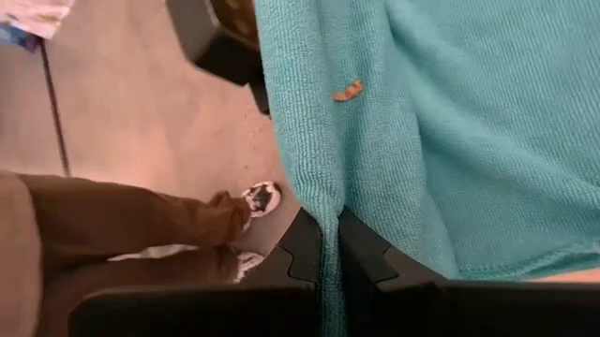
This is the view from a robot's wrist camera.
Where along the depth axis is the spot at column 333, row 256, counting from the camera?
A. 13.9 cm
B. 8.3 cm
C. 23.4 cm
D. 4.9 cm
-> B.
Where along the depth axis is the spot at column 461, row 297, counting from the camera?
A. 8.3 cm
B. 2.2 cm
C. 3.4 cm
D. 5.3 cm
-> C.
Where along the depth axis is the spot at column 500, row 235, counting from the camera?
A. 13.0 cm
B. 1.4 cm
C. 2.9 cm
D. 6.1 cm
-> A.
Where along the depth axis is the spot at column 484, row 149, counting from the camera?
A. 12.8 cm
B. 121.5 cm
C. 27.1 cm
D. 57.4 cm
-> A.
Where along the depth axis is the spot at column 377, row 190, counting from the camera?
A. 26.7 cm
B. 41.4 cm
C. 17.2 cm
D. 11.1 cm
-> D.
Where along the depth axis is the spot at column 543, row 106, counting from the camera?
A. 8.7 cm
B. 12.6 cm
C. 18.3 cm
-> B.
